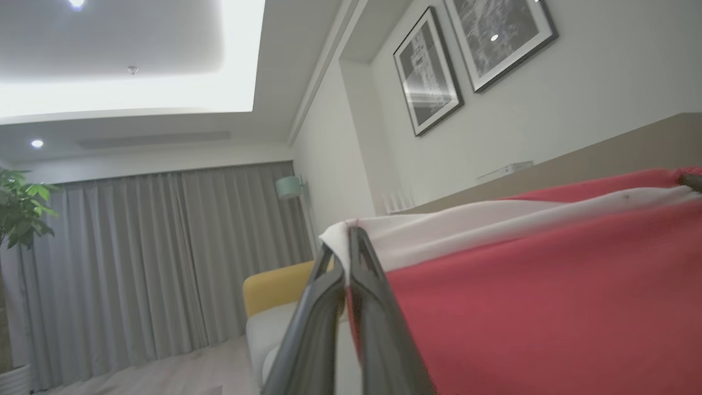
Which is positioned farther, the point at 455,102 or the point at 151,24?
the point at 151,24

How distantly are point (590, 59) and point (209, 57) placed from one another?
254.2cm

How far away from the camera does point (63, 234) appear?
2.741 metres

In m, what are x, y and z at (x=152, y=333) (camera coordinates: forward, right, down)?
(2.807, -2.111, 1.452)

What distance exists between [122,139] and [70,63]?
1.005 meters

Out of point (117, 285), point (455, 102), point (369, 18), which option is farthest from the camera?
point (117, 285)

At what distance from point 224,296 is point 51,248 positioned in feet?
5.912

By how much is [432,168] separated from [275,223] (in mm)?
2380

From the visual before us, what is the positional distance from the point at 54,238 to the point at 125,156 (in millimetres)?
1100

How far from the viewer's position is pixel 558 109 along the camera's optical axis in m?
1.171

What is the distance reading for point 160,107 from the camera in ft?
8.663

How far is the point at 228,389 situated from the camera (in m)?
1.730

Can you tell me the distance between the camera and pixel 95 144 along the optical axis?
2878 mm

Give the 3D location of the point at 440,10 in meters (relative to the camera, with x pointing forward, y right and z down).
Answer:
(1.621, 0.508, -1.057)

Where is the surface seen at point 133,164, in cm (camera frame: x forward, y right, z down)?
(314.3, -250.1, -37.9)

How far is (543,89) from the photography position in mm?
1211

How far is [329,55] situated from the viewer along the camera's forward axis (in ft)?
7.613

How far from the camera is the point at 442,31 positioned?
1.632 metres

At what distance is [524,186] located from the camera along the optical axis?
3.290 ft

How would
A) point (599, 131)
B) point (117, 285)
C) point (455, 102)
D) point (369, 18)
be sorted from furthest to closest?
point (117, 285) → point (369, 18) → point (455, 102) → point (599, 131)

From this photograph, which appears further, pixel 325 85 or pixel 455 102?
pixel 325 85

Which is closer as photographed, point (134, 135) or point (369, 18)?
point (369, 18)

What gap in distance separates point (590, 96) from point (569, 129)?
0.439ft
